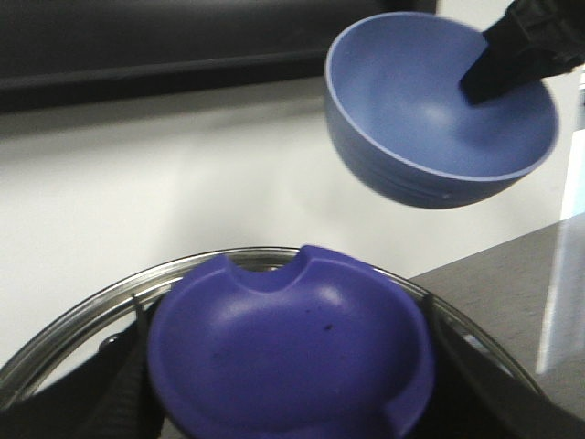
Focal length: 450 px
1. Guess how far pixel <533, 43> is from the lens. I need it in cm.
approximately 27.2 centimeters
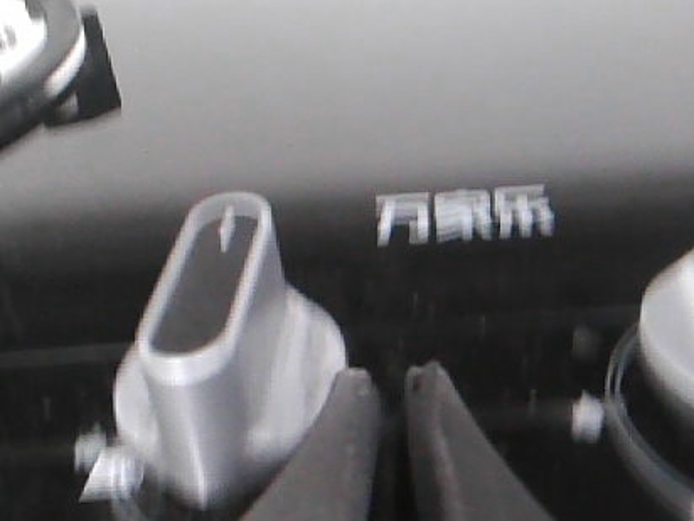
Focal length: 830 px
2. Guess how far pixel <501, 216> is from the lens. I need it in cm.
approximately 21.9 centimeters
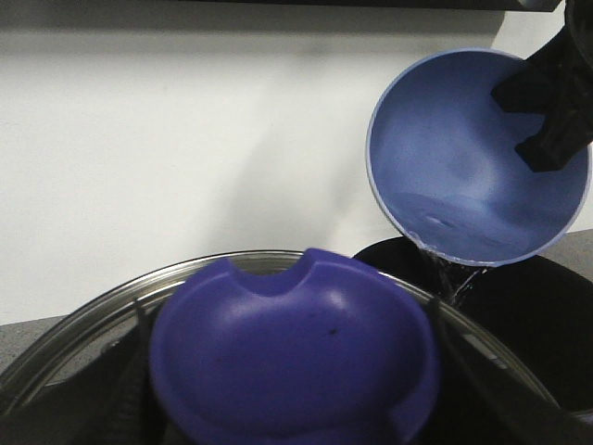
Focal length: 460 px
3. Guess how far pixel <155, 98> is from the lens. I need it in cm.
approximately 41.6 centimeters
